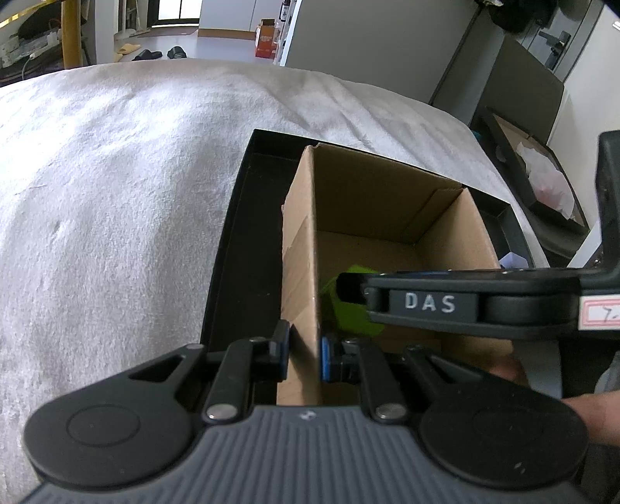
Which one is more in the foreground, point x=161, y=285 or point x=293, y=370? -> point x=293, y=370
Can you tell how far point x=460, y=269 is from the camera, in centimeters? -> 24.0 cm
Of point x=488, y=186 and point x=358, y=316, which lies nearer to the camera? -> point x=358, y=316
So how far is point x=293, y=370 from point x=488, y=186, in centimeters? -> 55.2 cm
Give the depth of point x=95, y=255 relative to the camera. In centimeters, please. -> 22.0 cm
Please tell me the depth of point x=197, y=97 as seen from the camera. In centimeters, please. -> 42.1 cm
